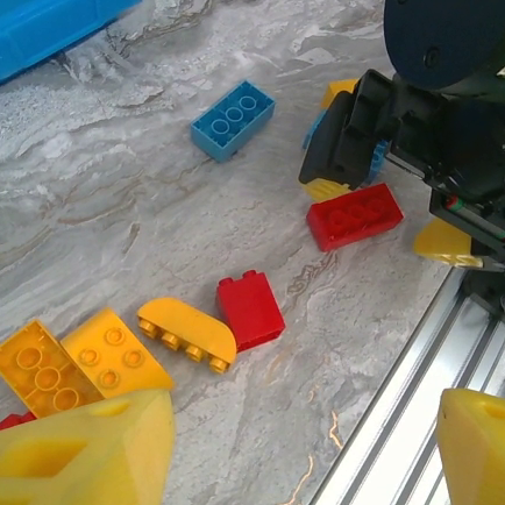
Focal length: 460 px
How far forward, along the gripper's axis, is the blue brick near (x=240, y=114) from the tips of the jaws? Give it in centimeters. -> 28.8 centimeters.
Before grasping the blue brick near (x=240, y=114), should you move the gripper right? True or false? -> False
